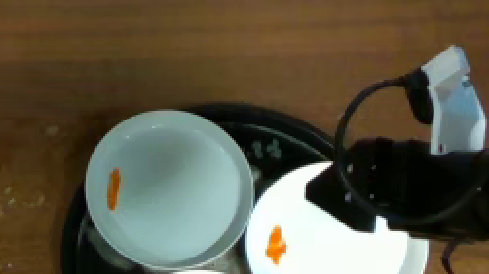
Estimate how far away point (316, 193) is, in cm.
68.6
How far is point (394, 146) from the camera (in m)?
0.62
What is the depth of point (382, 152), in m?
0.63
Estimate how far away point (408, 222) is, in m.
0.61
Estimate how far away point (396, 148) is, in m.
0.62
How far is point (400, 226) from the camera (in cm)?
61.2
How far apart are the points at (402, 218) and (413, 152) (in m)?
0.05
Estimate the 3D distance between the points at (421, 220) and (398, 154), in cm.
4.9
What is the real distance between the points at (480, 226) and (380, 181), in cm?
7.2
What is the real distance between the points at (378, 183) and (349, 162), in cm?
3.1
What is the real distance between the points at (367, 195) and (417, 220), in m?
0.04
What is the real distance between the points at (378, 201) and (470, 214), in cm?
6.1
